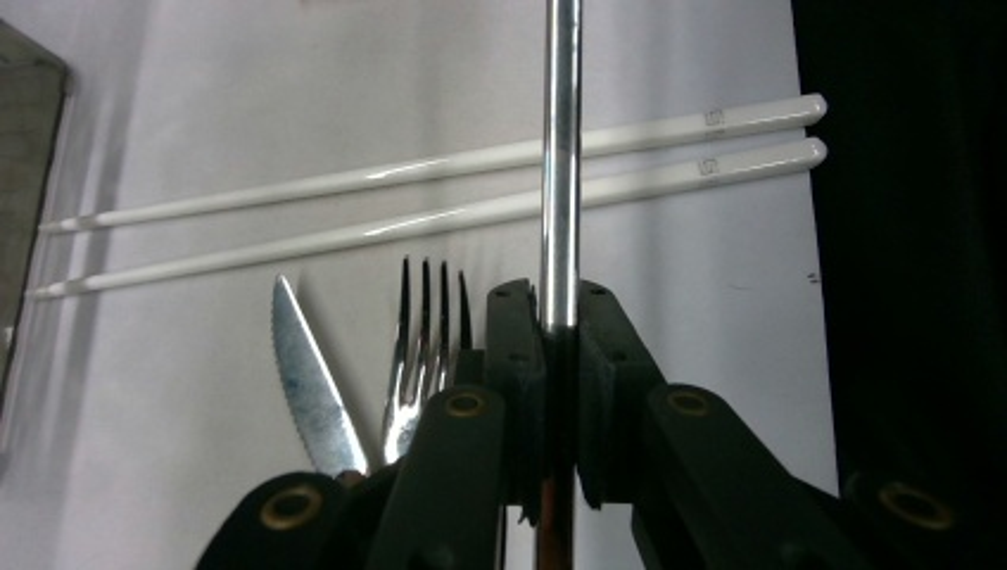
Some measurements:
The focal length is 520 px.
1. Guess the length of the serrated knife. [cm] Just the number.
5
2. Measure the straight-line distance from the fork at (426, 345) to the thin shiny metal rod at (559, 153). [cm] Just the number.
8
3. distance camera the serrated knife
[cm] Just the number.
15
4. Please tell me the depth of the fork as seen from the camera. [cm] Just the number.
15
